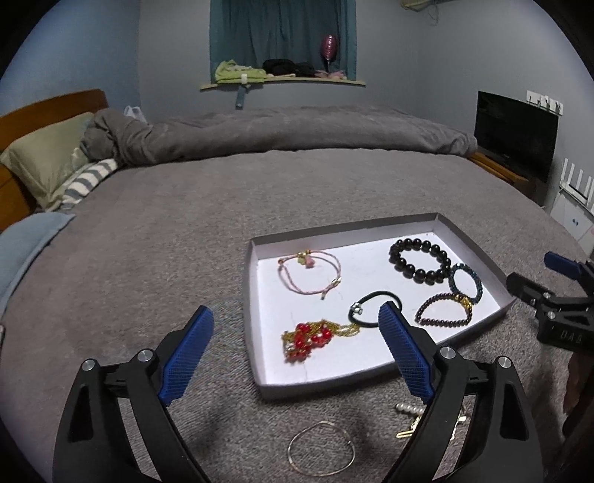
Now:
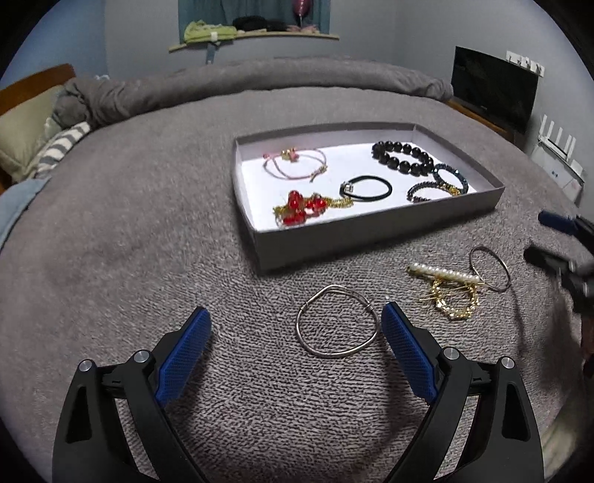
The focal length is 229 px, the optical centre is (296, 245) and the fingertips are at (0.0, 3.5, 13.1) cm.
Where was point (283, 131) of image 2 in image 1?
[300, 231]
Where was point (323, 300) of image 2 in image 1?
[314, 432]
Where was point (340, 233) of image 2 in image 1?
[337, 382]
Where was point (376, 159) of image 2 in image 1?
[392, 263]
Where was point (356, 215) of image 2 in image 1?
[352, 372]
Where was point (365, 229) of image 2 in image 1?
[360, 378]
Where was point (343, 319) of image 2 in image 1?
[327, 449]
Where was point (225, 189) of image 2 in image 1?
[238, 295]
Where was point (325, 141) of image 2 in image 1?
[343, 239]
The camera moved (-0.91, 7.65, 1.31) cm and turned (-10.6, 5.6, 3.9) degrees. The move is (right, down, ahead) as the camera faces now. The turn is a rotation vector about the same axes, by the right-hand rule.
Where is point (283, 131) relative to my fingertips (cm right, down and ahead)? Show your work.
Same point in image 1: (300, 231)
Lens distortion: too large to triangulate
Depth ≈ 26.7 cm
Right of the camera ≈ -1.8 cm
Down from the camera ≈ -14.6 cm
Offset = (right, down, depth) − fingertips = (-1.8, -14.6, 26.7) − (0.0, 3.5, 13.1) = (-1.8, -18.1, 13.6) cm
Between the fingers? no
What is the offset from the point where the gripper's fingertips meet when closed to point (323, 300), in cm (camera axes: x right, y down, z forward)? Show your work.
Same point in image 1: (314, 432)
Lens distortion: too large to triangulate
Depth ≈ 13.6 cm
Right of the camera = (x − centre x) × depth / focal length = (323 − 296) × 13.6 / 229 = 1.6 cm
Down from the camera = (y − centre y) × depth / focal length = (300 − 245) × 13.6 / 229 = 3.3 cm
Offset = (right, down, depth) − fingertips = (1.6, 3.3, 13.6) − (0.0, 3.5, 13.1) = (1.6, -0.2, 0.5) cm
Between the fingers? maybe
